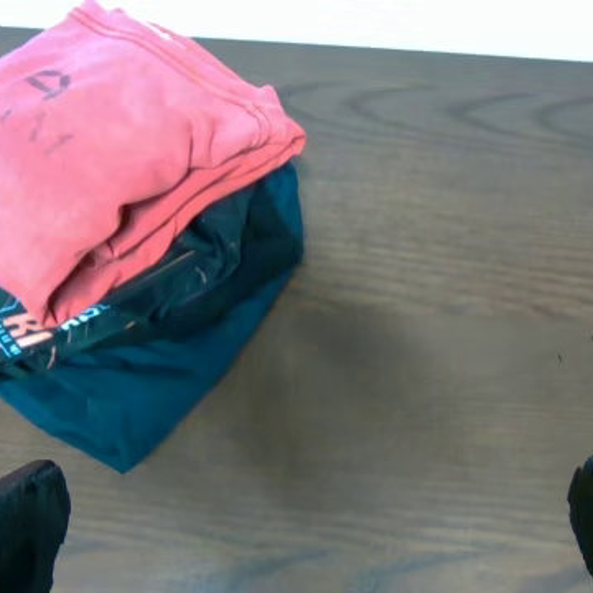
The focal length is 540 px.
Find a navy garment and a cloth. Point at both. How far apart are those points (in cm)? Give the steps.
Navy garment: pixel (111, 401), depth ≈ 33.3 cm
Cloth: pixel (107, 116), depth ≈ 32.2 cm
Difference in the image plane ≈ 17.4 cm
Depth difference = 33.3 - 32.2 = 1.1 cm
Total distance = √(difference in the image plane² + depth difference²) = √(17.4² + 1.1²) = 17.4 cm
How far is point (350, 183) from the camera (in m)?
0.52
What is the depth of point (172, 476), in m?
0.37
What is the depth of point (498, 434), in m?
0.40
